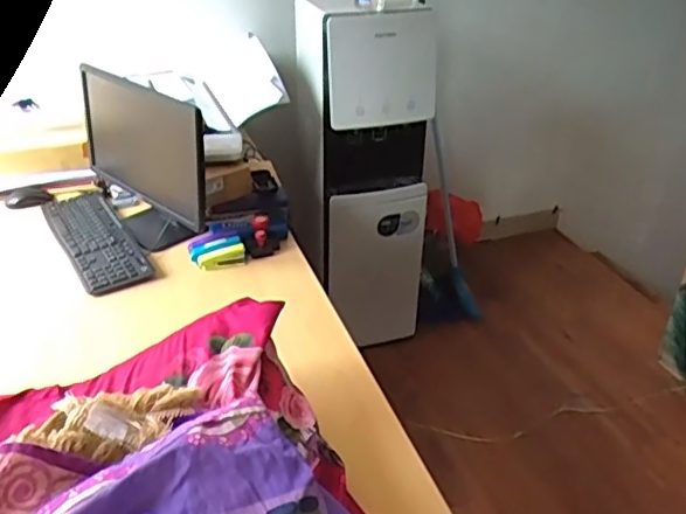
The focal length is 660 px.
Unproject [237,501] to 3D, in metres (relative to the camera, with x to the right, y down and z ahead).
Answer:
(-0.110, 0.255, 0.689)

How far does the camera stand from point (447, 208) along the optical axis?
267.9 cm

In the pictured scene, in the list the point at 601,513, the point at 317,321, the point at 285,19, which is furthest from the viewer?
the point at 285,19

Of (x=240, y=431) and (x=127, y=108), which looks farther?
(x=127, y=108)

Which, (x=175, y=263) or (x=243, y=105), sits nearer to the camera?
(x=175, y=263)

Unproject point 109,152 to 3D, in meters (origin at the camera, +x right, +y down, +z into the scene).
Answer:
(-0.579, -0.259, 1.638)

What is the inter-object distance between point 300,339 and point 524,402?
1.16m

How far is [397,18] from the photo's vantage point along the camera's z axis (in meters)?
2.05

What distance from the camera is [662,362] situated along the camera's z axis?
225.5cm

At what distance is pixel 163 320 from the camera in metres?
1.30

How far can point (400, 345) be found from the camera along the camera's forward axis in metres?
2.42

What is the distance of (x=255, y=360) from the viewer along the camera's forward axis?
0.93m

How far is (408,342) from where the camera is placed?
2.42 metres

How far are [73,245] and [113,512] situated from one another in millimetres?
976

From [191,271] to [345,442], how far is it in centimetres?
56.9

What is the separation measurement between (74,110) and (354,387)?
55.25 inches

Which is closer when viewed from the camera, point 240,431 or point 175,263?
point 240,431

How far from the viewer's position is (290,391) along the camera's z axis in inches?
37.07

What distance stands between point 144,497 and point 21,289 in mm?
1206

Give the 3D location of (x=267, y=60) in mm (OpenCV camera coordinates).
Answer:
(-230, -597, 2005)

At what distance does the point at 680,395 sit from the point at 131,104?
1883 millimetres

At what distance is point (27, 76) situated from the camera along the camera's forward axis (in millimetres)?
2152

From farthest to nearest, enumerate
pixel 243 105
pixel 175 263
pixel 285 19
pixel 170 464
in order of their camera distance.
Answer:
pixel 285 19, pixel 243 105, pixel 175 263, pixel 170 464
